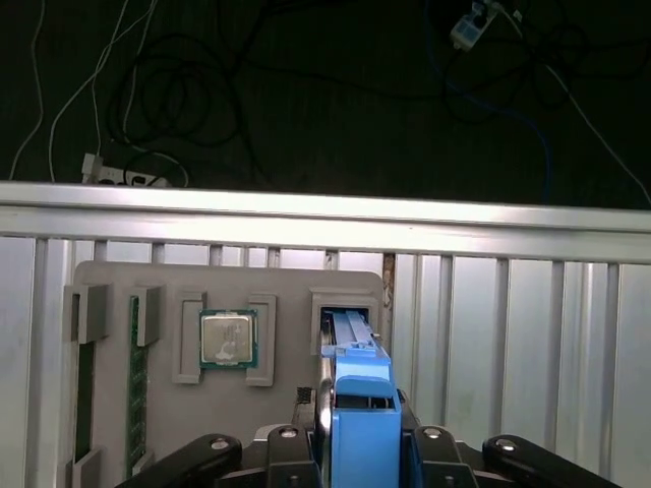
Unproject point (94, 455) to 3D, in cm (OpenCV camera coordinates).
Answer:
(-14.9, 13.3, 25.6)

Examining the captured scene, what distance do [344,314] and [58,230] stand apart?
20.5 cm

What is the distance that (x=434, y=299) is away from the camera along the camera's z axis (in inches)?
11.06

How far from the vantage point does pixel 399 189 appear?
1.120 m

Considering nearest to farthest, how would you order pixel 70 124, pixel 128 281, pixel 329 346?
pixel 329 346
pixel 128 281
pixel 70 124

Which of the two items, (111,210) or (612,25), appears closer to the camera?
(111,210)

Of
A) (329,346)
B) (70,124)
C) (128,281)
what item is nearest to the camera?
(329,346)

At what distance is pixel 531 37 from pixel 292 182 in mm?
788

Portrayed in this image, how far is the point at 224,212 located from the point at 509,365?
226mm

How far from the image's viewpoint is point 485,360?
0.282 metres

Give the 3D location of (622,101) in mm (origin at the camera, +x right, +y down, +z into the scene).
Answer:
(845, -423, 1133)

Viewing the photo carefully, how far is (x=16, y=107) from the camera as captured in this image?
3.629ft

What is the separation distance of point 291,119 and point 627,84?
3.145 feet

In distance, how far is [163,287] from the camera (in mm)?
266

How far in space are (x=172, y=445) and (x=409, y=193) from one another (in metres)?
0.962

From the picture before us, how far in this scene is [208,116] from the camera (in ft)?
3.630

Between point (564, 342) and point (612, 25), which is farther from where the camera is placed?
point (612, 25)

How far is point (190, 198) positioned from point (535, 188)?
1.108 meters

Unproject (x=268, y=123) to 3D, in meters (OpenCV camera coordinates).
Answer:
(-0.159, -0.348, 1.109)

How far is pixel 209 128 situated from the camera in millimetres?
1106

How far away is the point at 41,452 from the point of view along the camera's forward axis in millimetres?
274

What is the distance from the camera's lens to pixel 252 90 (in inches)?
43.59

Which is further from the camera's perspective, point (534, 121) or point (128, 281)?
point (534, 121)
